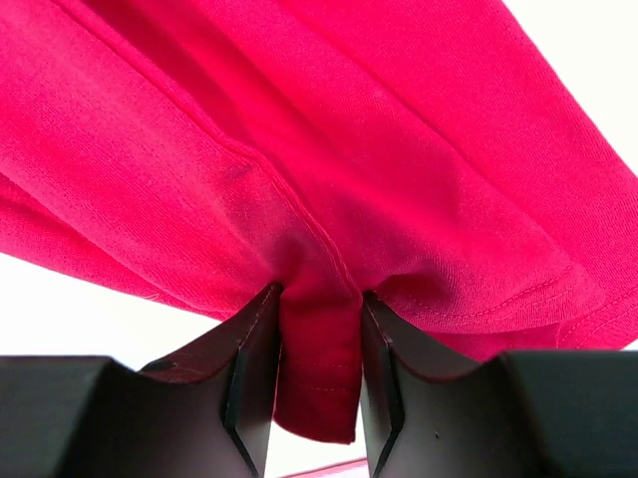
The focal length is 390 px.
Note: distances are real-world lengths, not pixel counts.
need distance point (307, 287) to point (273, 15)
approx 82 mm
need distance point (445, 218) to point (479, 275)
approx 22 mm
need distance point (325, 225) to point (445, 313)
approx 53 mm
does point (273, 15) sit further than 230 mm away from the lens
No
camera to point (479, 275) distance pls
Estimated at 128 mm.
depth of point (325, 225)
Somewhere near 126 mm.
